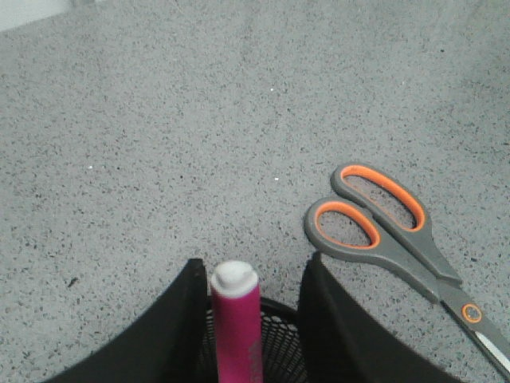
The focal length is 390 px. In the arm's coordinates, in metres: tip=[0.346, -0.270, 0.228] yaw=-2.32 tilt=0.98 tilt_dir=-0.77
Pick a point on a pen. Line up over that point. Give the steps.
Pen: pixel (237, 327)
Spot straight below the gripper: (252, 295)
Offset right in the image ≈ -0.004 m
Offset up in the image ≈ -0.007 m
Image right, in the arm's axes = (cos(yaw), sin(yaw)) = (cos(-2.32), sin(-2.32)) = (-0.681, -0.732)
Image up, in the arm's axes = (-sin(yaw), cos(yaw)) = (0.732, -0.681)
Move = offset right · image right + offset up · image up = -0.004 · (-0.681, -0.732) + (-0.007) · (0.732, -0.681) = (-0.002, 0.008) m
Target = tip + move = (0.346, -0.270) + (-0.002, 0.008) = (0.344, -0.262) m
Length of the move = √((-0.002)² + 0.008²) = 0.008 m
Lined up to begin with (within 0.02 m)? 0.008 < 0.02, so yes
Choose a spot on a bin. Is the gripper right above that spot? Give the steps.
Bin: pixel (279, 344)
Spot straight below the gripper: (252, 295)
Offset right in the image ≈ 0.012 m
Offset up in the image ≈ -0.007 m
Image right, in the arm's axes = (cos(yaw), sin(yaw)) = (cos(-2.32), sin(-2.32)) = (-0.681, -0.732)
Image up, in the arm's axes = (-sin(yaw), cos(yaw)) = (0.732, -0.681)
Move = offset right · image right + offset up · image up = 0.012 · (-0.681, -0.732) + (-0.007) · (0.732, -0.681) = (-0.013, -0.004) m
Target = tip + move = (0.346, -0.270) + (-0.013, -0.004) = (0.333, -0.274) m
Length of the move = √((-0.013)² + (-0.004)²) = 0.014 m
Lined up (within 0.02 m)? 0.014 < 0.02, so yes
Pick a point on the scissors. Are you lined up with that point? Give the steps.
Scissors: pixel (382, 231)
Spot straight below the gripper: (252, 295)
Offset right in the image ≈ 0.090 m
Offset up in the image ≈ 0.081 m
Image right, in the arm's axes = (cos(yaw), sin(yaw)) = (cos(-2.32), sin(-2.32)) = (-0.681, -0.732)
Image up, in the arm's axes = (-sin(yaw), cos(yaw)) = (0.732, -0.681)
Move = offset right · image right + offset up · image up = 0.090 · (-0.681, -0.732) + 0.081 · (0.732, -0.681) = (-0.002, -0.121) m
Target = tip + move = (0.346, -0.270) + (-0.002, -0.121) = (0.344, -0.391) m
Length of the move = √((-0.002)² + (-0.121)²) = 0.121 m
Lined up (within 0.02 m)? 0.121 ≥ 0.02, so no
